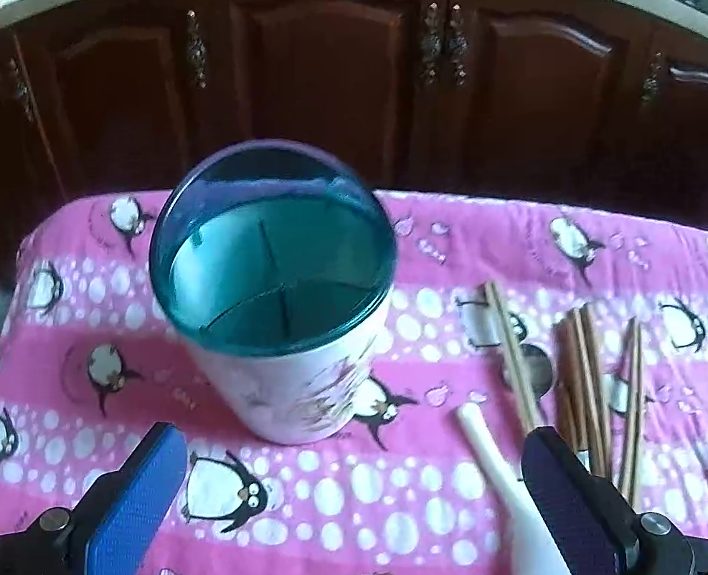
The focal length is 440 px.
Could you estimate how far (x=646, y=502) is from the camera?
0.719 ft

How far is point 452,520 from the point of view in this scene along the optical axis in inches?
8.79

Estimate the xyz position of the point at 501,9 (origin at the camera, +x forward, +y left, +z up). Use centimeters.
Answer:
(60.3, -24.2, 46.7)

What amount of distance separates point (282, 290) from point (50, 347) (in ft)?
0.751

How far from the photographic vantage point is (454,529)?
219 mm

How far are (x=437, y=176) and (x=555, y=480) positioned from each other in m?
0.808

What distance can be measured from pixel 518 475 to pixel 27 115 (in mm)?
1015

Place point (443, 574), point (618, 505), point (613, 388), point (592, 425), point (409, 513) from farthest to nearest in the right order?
point (613, 388)
point (592, 425)
point (409, 513)
point (443, 574)
point (618, 505)

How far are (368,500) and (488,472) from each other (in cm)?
7.6

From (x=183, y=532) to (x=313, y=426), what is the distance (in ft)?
0.330

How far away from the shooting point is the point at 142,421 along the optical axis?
262 mm

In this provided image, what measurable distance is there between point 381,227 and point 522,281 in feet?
0.575

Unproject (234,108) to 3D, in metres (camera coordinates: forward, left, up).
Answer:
(0.737, 0.216, 0.327)

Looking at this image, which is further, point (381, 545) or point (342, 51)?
point (342, 51)

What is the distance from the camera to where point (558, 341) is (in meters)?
0.316

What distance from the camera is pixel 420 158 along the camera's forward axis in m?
0.816

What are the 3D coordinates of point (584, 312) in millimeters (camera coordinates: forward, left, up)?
(328, -189, -18)

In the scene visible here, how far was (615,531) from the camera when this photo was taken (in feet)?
0.209

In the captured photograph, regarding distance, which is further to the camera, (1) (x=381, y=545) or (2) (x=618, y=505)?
(1) (x=381, y=545)

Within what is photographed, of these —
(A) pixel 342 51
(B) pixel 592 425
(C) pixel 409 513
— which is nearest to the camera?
(C) pixel 409 513

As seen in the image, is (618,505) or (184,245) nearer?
(618,505)

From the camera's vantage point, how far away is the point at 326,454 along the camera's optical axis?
0.255 meters

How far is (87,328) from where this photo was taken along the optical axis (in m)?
0.308
